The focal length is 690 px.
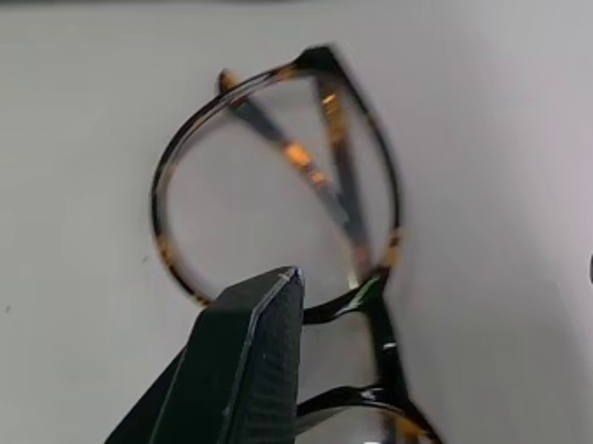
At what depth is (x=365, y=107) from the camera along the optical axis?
15.7 cm

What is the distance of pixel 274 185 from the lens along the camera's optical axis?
0.14 metres

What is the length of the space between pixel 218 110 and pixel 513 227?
0.07m

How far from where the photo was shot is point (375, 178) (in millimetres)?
155

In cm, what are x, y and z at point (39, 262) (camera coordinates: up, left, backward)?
(-0.7, 4.4, -12.4)

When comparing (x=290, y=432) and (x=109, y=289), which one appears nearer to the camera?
(x=290, y=432)

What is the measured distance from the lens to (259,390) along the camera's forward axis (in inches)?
2.90

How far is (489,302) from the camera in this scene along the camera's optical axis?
15.1 centimetres

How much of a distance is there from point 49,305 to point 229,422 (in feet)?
0.22

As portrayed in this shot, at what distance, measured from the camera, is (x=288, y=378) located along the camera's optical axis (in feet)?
0.30

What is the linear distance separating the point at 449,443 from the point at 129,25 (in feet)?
0.35

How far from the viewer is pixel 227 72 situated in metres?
0.15

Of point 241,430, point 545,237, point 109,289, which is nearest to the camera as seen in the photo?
point 241,430

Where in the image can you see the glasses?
[311, 408]

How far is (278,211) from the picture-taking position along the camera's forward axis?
14.3 centimetres

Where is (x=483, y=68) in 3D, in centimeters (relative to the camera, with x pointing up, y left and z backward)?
(4.1, -5.0, -18.0)

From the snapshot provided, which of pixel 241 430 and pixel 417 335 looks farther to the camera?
pixel 417 335

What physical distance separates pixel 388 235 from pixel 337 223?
0.01 m
